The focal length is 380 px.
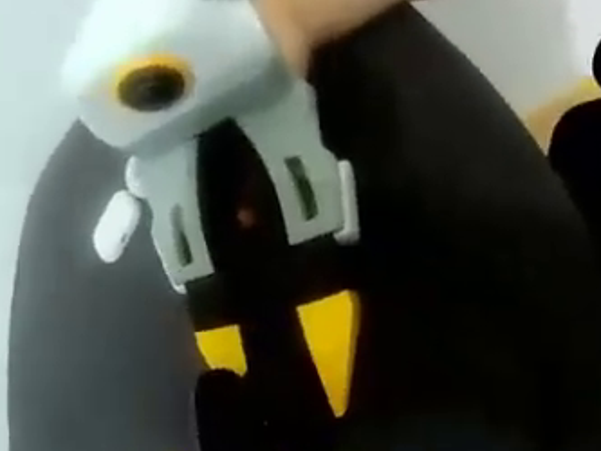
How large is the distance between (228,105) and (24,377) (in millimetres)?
485

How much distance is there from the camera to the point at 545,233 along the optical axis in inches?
4.90

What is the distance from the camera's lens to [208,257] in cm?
15.9

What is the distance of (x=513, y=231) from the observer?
5.23 inches

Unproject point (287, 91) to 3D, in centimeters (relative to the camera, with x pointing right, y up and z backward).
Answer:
(-0.4, 5.6, -15.4)

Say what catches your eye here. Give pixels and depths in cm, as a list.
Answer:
- grey mat (473, 293): 13.4 cm

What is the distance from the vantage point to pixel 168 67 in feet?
0.384

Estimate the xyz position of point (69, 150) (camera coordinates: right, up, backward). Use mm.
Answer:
(-361, 134, -528)

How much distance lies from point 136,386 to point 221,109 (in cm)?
19.4

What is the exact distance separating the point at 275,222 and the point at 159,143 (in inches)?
2.42

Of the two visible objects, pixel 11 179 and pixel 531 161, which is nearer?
pixel 531 161

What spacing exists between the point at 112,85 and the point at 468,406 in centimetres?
16.7

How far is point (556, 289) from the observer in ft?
0.379

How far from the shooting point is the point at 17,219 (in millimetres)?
610

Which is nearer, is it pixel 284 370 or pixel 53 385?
pixel 284 370

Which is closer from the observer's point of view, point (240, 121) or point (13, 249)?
point (240, 121)

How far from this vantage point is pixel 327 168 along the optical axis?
148 millimetres

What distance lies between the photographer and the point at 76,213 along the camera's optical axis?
0.402m
